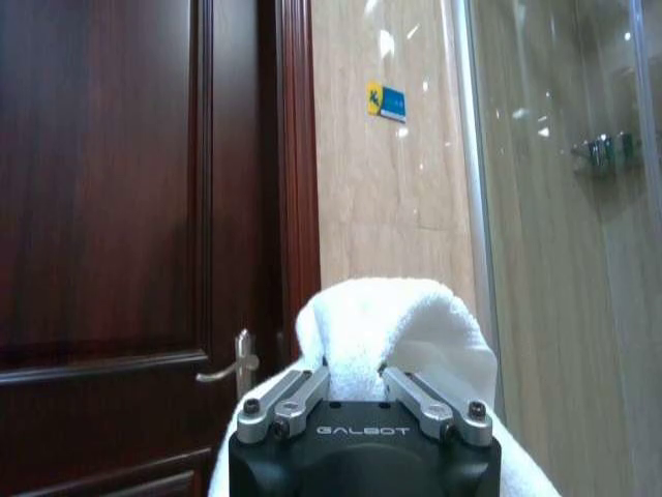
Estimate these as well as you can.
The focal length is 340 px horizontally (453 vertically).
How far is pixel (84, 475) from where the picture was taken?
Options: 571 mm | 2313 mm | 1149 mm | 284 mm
571 mm
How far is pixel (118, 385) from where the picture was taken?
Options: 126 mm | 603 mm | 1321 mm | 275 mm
603 mm
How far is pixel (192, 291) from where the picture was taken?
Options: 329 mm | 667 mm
667 mm
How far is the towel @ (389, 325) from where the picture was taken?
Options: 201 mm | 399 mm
201 mm
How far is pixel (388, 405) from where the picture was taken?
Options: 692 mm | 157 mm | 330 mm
157 mm
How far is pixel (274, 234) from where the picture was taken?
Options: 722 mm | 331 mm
722 mm
